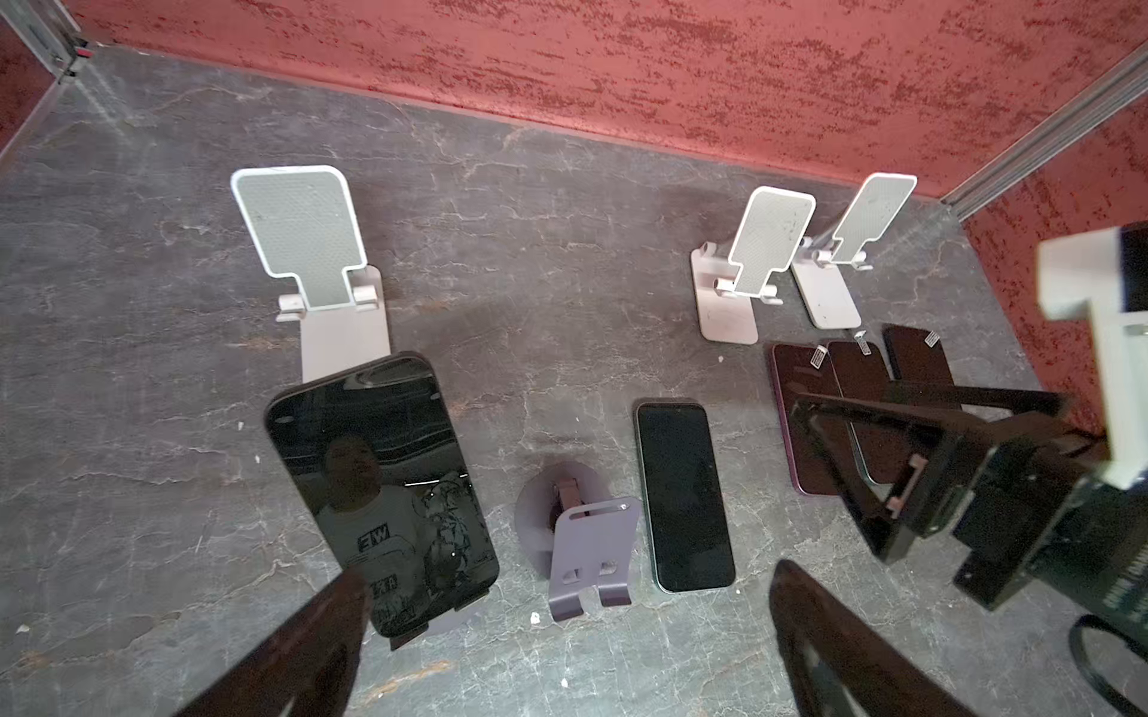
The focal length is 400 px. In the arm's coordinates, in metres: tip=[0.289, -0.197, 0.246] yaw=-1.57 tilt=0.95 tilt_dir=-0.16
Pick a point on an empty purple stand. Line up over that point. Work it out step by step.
Empty purple stand: pixel (593, 545)
Spot straight below the gripper: (501, 573)
Error right in the picture ≈ 0.056 m
Error up in the picture ≈ 0.016 m
Picture right, in the arm's axes = (cos(yaw), sin(yaw)) = (cos(-1.57), sin(-1.57)) = (0.001, -1.000)
Picture up, in the arm's axes = (-sin(yaw), cos(yaw)) = (1.000, 0.001)
Move = error right × picture right + error up × picture up = 0.056 × (0.001, -1.000) + 0.016 × (1.000, 0.001) = (0.016, -0.056) m
Goal = tip + move = (0.289, -0.197) + (0.016, -0.056) = (0.305, -0.253) m
Length of the move = √(0.016² + (-0.056)²) = 0.058 m
Already lined up (within 0.02 m)? 0.058 ≥ 0.02, so no
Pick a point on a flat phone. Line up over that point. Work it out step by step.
Flat phone: pixel (683, 497)
Spot straight below the gripper: (501, 573)
Error right in the picture ≈ 0.151 m
Error up in the picture ≈ 0.054 m
Picture right, in the arm's axes = (cos(yaw), sin(yaw)) = (cos(-1.57), sin(-1.57)) = (0.001, -1.000)
Picture up, in the arm's axes = (-sin(yaw), cos(yaw)) = (1.000, 0.001)
Move = error right × picture right + error up × picture up = 0.151 × (0.001, -1.000) + 0.054 × (1.000, 0.001) = (0.054, -0.151) m
Goal = tip + move = (0.289, -0.197) + (0.054, -0.151) = (0.343, -0.348) m
Length of the move = √(0.054² + (-0.151)²) = 0.160 m
Already lined up (within 0.02 m)? 0.160 ≥ 0.02, so no
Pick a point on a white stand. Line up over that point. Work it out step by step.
White stand: pixel (303, 237)
Spot straight below the gripper: (501, 573)
Error right in the picture ≈ -0.156 m
Error up in the picture ≈ 0.195 m
Picture right, in the arm's axes = (cos(yaw), sin(yaw)) = (cos(-1.57), sin(-1.57)) = (0.001, -1.000)
Picture up, in the arm's axes = (-sin(yaw), cos(yaw)) = (1.000, 0.001)
Move = error right × picture right + error up × picture up = -0.156 × (0.001, -1.000) + 0.195 × (1.000, 0.001) = (0.195, 0.156) m
Goal = tip + move = (0.289, -0.197) + (0.195, 0.156) = (0.484, -0.041) m
Length of the move = √(0.195² + 0.156²) = 0.250 m
Already lined up (within 0.02 m)? 0.250 ≥ 0.02, so no
